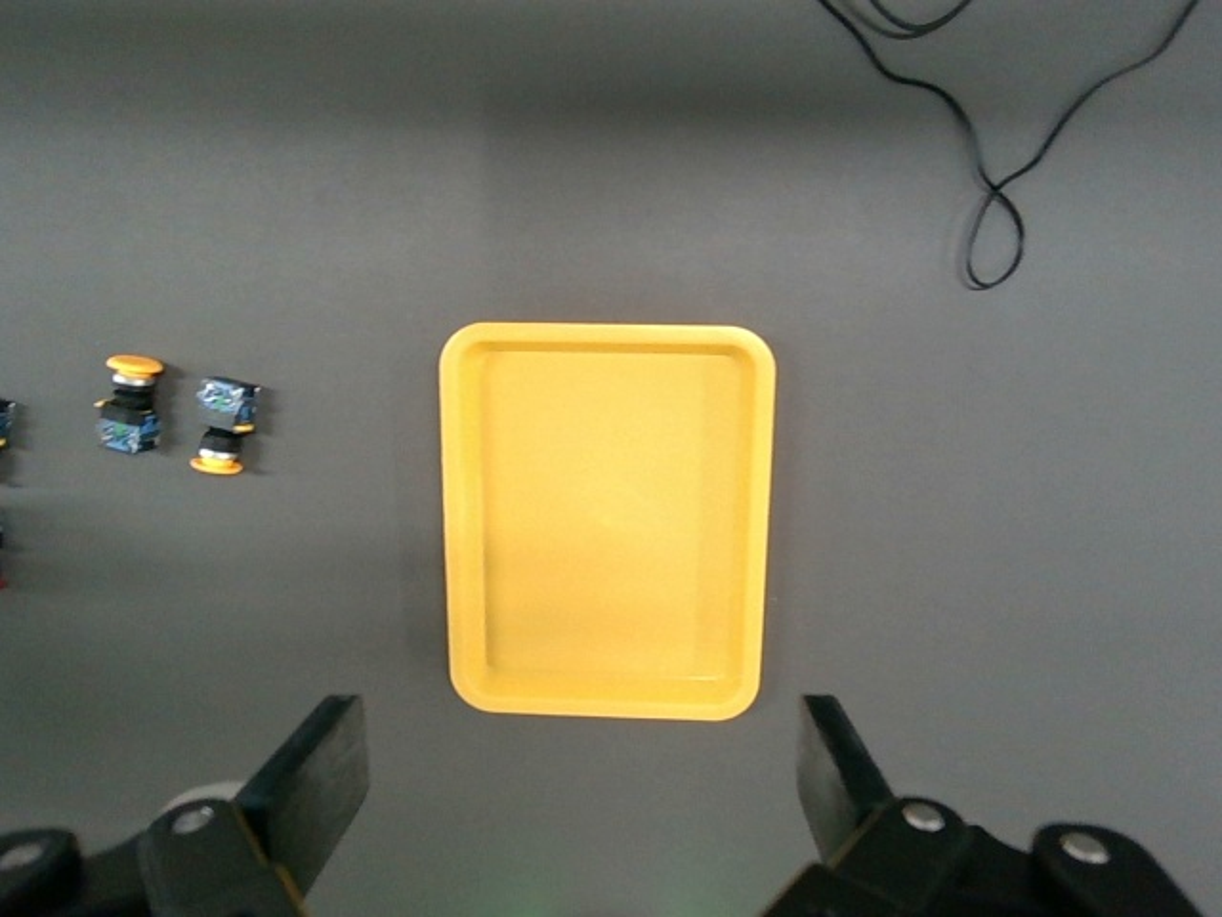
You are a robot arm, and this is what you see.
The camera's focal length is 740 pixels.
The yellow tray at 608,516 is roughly 10.6 in across.
